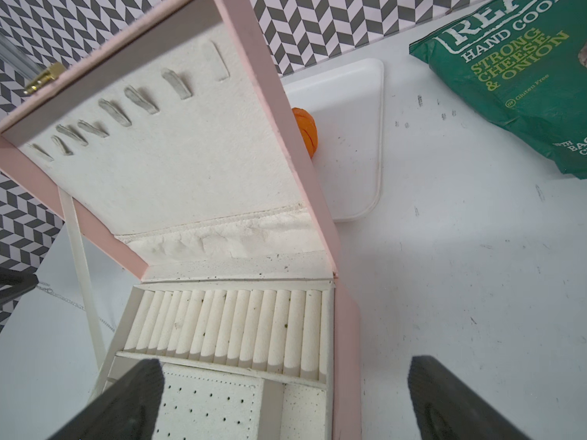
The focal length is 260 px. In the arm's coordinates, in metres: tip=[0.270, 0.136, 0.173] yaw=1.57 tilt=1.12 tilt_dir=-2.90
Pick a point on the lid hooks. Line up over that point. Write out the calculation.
Lid hooks: pixel (137, 99)
Going straight down, the gripper lands at: (336, 385)
Gap right in the picture ≈ -0.062 m
Gap up in the picture ≈ 0.121 m
Picture right, in the arm's axes = (cos(yaw), sin(yaw)) = (cos(1.57), sin(1.57)) = (0.001, 1.000)
Picture up, in the arm's axes = (-sin(yaw), cos(yaw)) = (-1.000, 0.001)
Move = gap right × picture right + gap up × picture up = -0.062 × (0.001, 1.000) + 0.121 × (-1.000, 0.001) = (-0.121, -0.062) m
New position = tip + move = (0.270, 0.136) + (-0.121, -0.062) = (0.149, 0.074) m
Distance to move = √((-0.121)² + (-0.062)²) = 0.136 m
Lined up to begin with (within 0.02 m)? 0.136 ≥ 0.02, so no
